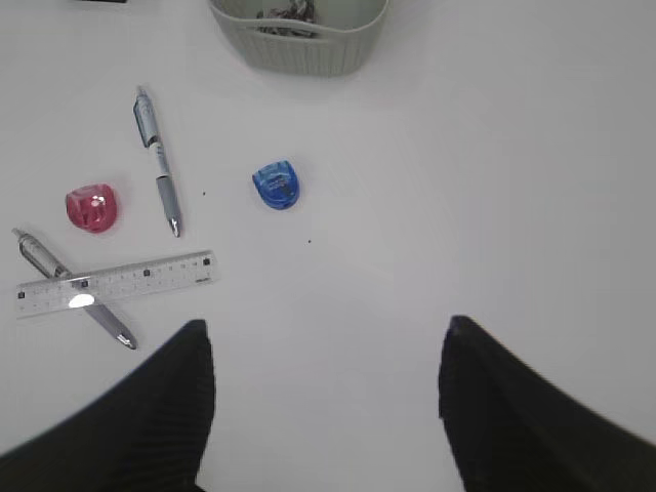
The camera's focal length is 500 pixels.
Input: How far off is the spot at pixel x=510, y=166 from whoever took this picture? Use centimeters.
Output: Somewhere near 45.9 centimeters.
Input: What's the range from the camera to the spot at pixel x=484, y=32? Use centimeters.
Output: I'd say 49.3 centimeters.
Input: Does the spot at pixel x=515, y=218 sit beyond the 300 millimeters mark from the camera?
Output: yes
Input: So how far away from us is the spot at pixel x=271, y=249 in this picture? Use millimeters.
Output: Approximately 441 millimeters.
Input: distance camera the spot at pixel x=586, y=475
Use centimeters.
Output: Close to 6.1 centimeters.
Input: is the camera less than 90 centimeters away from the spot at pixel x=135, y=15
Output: yes
